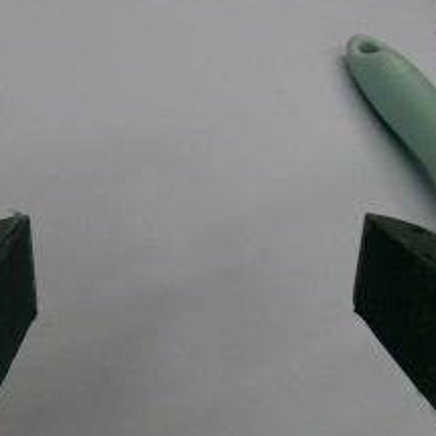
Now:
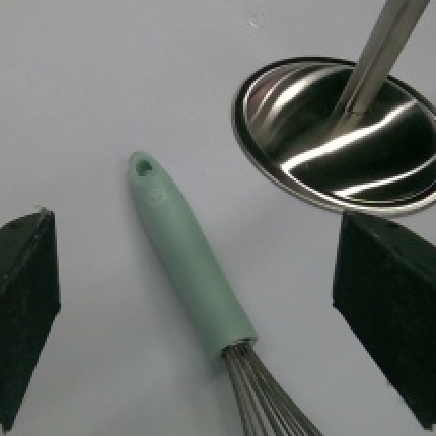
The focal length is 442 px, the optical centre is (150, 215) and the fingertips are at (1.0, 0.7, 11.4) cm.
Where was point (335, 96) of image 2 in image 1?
out of view
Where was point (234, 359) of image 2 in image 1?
out of view
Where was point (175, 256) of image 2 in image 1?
[417, 121]
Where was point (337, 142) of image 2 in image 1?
out of view
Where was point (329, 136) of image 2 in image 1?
out of view
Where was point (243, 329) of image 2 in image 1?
out of view
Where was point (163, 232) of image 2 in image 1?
[398, 98]
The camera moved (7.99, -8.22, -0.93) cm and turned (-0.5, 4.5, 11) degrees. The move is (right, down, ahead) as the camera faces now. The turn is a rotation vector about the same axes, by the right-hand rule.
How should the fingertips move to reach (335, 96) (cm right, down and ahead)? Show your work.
Match in image 1: out of view, so can't triangulate
Estimated depth ≈ 29.6 cm
Right of the camera = (x - centre x) · depth / focal length = (335 - 150) · 29.6 / 442 = 12.4 cm
Down from the camera = (y - centre y) · depth / focal length = (96 - 215) · 29.6 / 442 = -8.0 cm
From the fingertips = (right, down, depth) - fingertips = (12.4, -8.0, 29.6) - (1.0, 0.7, 11.4) = (11.4, -8.7, 18.2) cm
Between the fingers? no
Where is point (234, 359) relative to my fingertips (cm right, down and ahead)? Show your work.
Match in image 1: out of view, so can't triangulate
Estimated depth ≈ 18.0 cm
Right of the camera = (x - centre x) · depth / focal length = (234 - 150) · 18.0 / 442 = 3.4 cm
Down from the camera = (y - centre y) · depth / focal length = (359 - 215) · 18.0 / 442 = 5.9 cm
From the fingertips = (right, down, depth) - fingertips = (3.4, 5.9, 18.0) - (1.0, 0.7, 11.4) = (2.4, 5.2, 6.6) cm
Between the fingers? no
